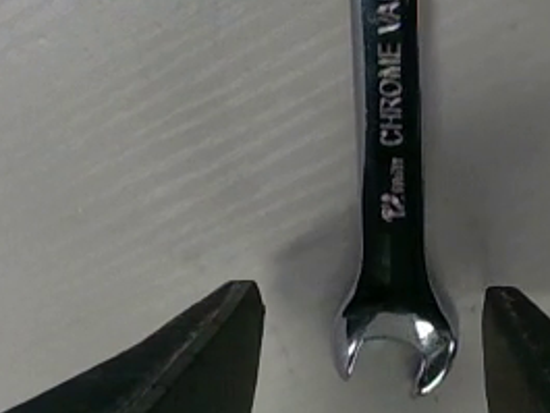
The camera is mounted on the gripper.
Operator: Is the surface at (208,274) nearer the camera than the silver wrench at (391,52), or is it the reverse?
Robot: It's the silver wrench at (391,52).
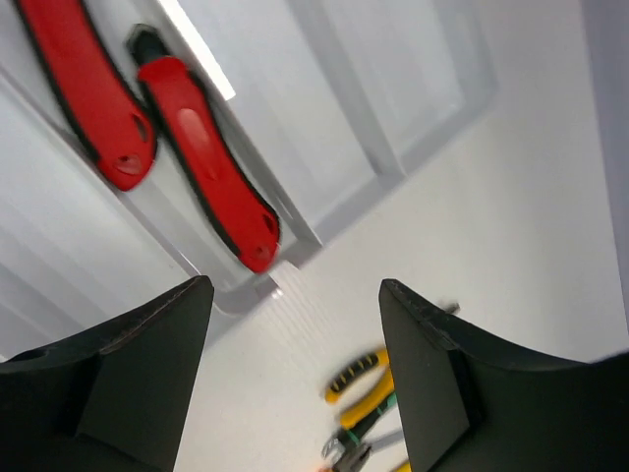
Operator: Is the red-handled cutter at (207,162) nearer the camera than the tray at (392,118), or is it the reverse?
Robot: It's the red-handled cutter.
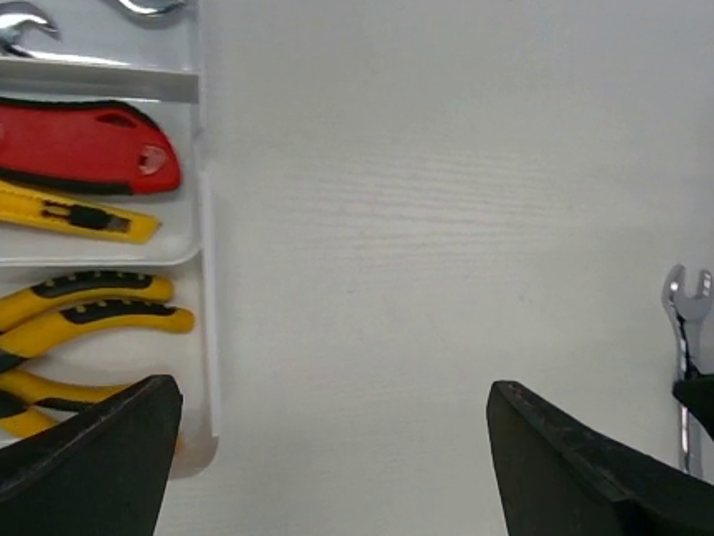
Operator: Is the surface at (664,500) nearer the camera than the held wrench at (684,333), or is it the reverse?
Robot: It's the surface at (664,500).
